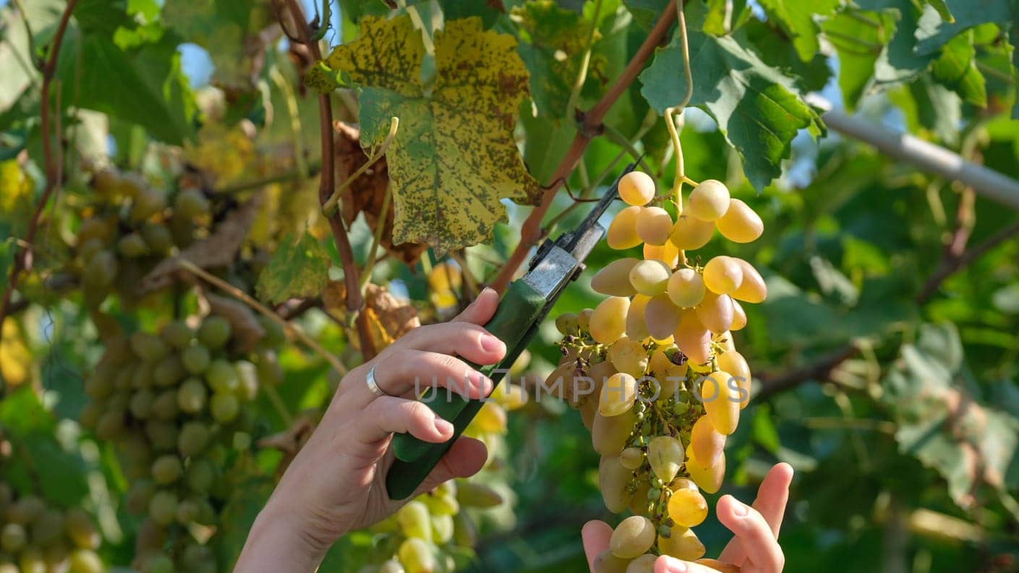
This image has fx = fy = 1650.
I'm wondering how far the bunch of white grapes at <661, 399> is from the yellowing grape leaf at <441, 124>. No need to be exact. About 19 centimetres
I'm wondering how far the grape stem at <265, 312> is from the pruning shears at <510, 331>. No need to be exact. About 25 centimetres
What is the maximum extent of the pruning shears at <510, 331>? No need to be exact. About 19 centimetres
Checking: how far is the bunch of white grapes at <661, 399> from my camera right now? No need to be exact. About 74 centimetres
